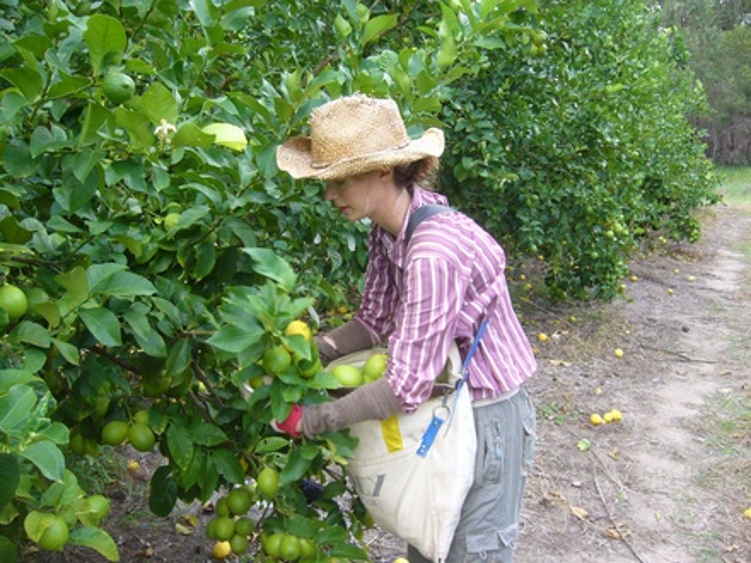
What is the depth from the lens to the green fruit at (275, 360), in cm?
165.0
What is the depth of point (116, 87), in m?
1.42
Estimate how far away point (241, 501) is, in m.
1.72
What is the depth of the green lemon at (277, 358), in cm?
165.0
